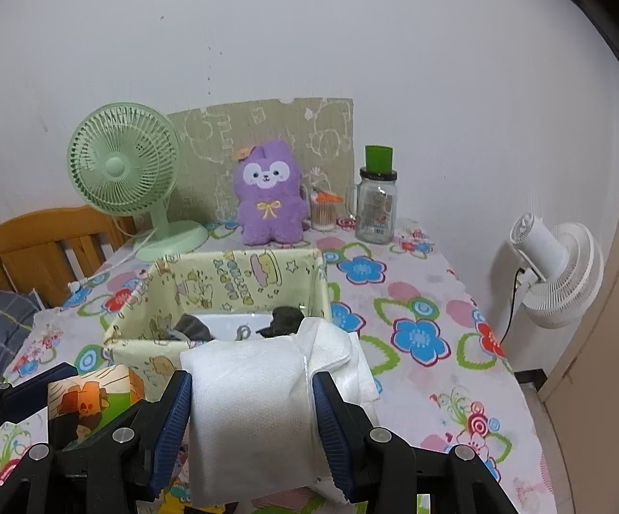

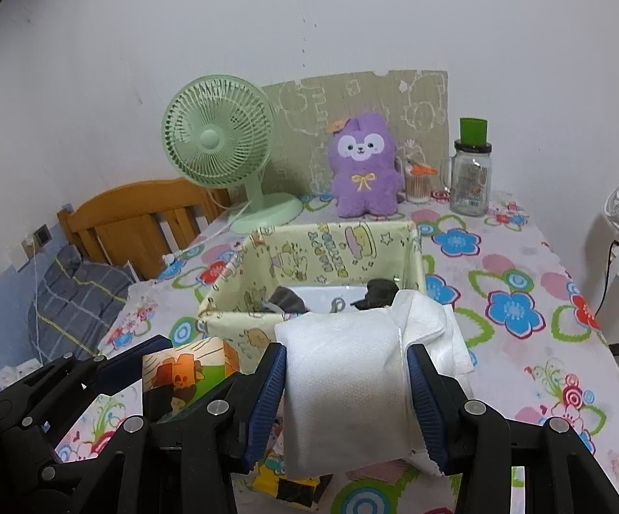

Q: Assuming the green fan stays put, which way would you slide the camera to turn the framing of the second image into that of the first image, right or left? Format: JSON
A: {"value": "right"}
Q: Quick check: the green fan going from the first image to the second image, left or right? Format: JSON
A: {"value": "right"}
